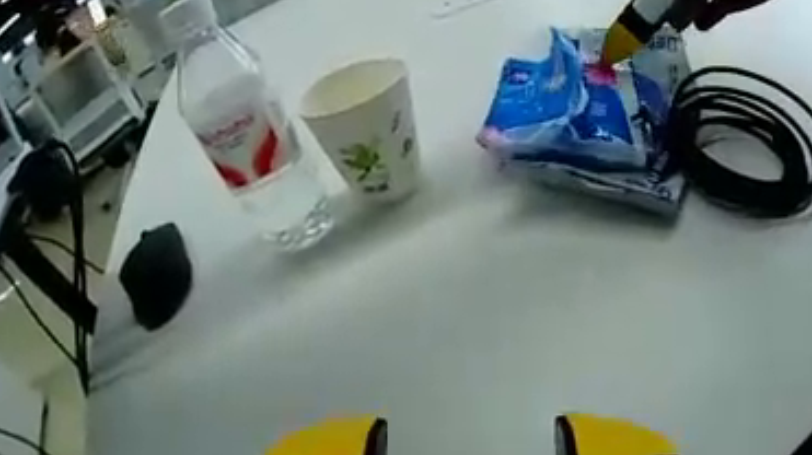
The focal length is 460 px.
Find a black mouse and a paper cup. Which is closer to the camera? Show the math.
Black mouse: pixel (158, 276), depth ~ 27.8 cm
Paper cup: pixel (357, 110), depth ~ 25.0 cm
Compare the depths: 25.0 < 27.8
Closer to the camera: paper cup
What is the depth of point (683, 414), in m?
0.168
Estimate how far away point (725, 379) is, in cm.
17.2
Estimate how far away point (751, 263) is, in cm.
20.9
